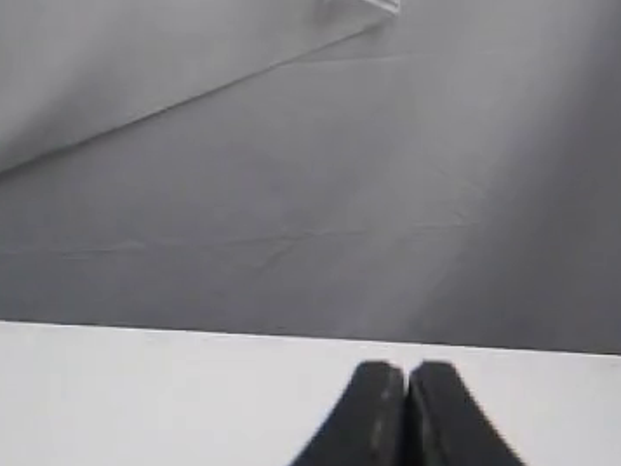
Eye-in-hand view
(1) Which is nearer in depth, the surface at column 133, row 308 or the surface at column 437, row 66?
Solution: The surface at column 437, row 66
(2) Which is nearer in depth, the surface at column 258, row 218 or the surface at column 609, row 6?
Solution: The surface at column 609, row 6
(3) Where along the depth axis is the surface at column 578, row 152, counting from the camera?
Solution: 102.0 centimetres
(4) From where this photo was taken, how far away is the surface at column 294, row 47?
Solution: 101.1 centimetres
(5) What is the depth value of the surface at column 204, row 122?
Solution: 107.5 centimetres
